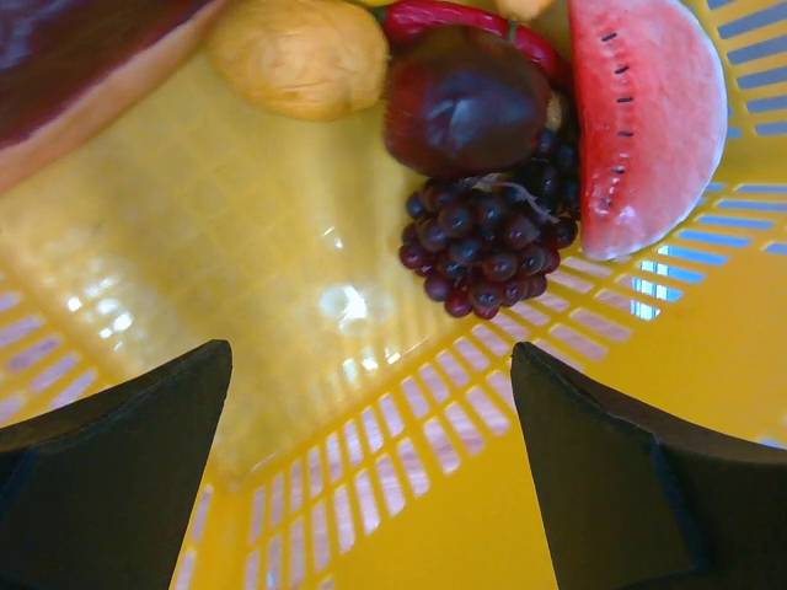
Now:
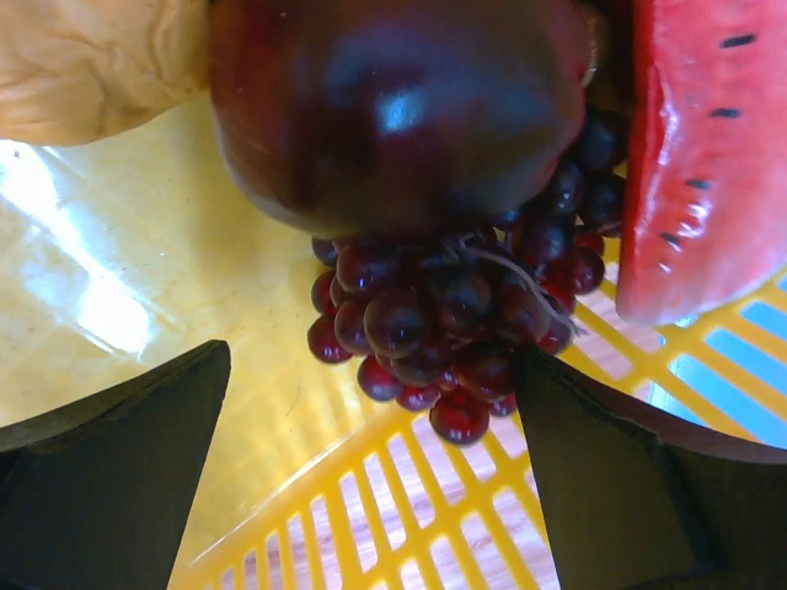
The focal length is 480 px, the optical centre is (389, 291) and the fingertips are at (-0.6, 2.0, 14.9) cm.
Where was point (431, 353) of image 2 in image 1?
[471, 243]
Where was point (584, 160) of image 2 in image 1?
[558, 163]
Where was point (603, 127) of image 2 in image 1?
[567, 146]
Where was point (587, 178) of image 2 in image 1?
[560, 175]
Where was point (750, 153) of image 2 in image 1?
[642, 153]
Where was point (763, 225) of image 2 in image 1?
[658, 196]
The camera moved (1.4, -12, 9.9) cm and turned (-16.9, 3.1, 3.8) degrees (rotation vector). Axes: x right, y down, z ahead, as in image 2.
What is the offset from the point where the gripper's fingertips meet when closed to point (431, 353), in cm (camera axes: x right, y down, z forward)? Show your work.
Match in image 1: (471, 243)
Lens distortion: small
With the camera's turn undone = (471, 243) rotated by (16.9, -3.1, -3.8) degrees = (441, 87)
Parallax in y = 87 - 353 = -266 px
Pixels from centre = 87 - 291 = -204 px
Depth = (focal length * move down - pixels from centre * move ahead) / parallax = (480 * (-12) - (-204) * 9.9) / (-266) = (-5760 - (-2019.6)) / (-266) = -3740.4 / (-266) = 14.1 cm
Right of the camera = (x - centre x) * depth / focal length = (431 - 389) * 14.1 / 480 = 1.2 cm
Down from the camera = (y - centre y) * depth / focal length = (353 - 291) * 14.1 / 480 = 1.8 cm
Offset = (right, down, depth) - fingertips = (1.2, 1.8, 14.1) - (-0.6, 2.0, 14.9) = (1.8, -0.2, -0.8) cm
If I closed now, would that point be between the fingertips? yes
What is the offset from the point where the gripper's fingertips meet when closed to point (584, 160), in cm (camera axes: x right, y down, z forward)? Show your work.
Match in image 1: (558, 163)
Lens distortion: small
With the camera's turn undone = (558, 163) rotated by (16.9, -3.1, -3.8) degrees = (536, -15)
Parallax in y = -15 - 160 = -175 px
Pixels from centre = -15 - 291 = -306 px
Depth = (focal length * move down - pixels from centre * move ahead) / parallax = (480 * (-12) - (-306) * 9.9) / (-175) = (-5760 - (-3029.4)) / (-175) = -2730.6 / (-175) = 15.6 cm
Right of the camera = (x - centre x) * depth / focal length = (584 - 389) * 15.6 / 480 = 6.3 cm
Down from the camera = (y - centre y) * depth / focal length = (160 - 291) * 15.6 / 480 = -4.3 cm
Offset = (right, down, depth) - fingertips = (6.3, -4.3, 15.6) - (-0.6, 2.0, 14.9) = (6.9, -6.3, 0.7) cm
If I closed now, would that point be between the fingertips? no
